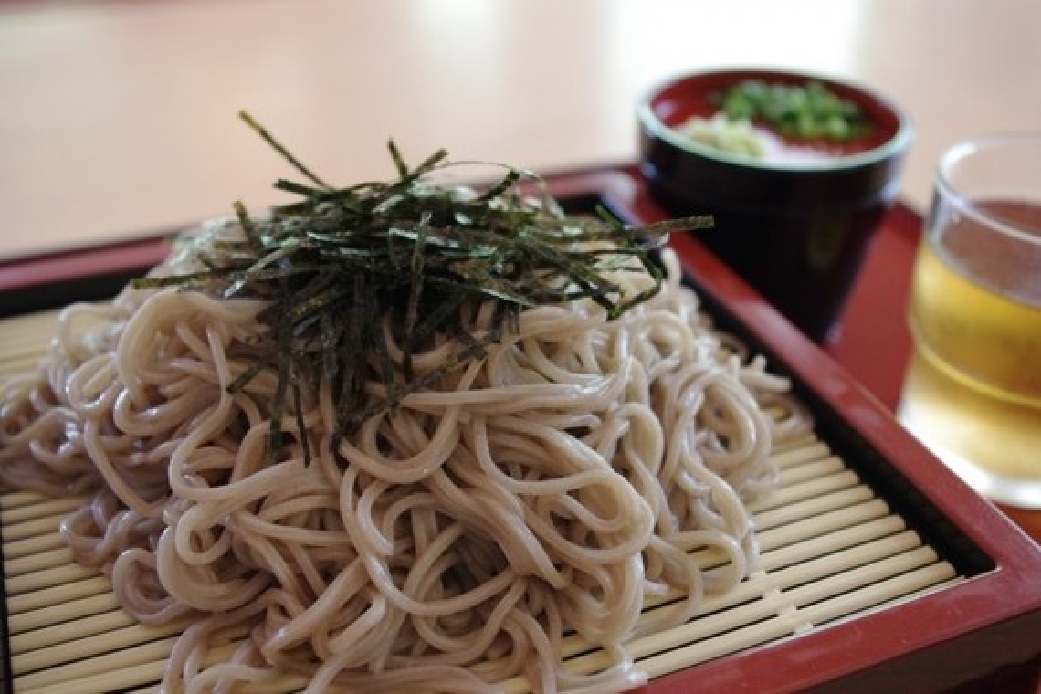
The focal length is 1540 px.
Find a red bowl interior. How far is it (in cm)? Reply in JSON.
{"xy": [716, 83], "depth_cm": 50.7}
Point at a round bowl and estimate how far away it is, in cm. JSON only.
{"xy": [777, 190], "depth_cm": 44.5}
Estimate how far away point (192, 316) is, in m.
0.373
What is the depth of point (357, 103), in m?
0.656
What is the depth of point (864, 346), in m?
0.469
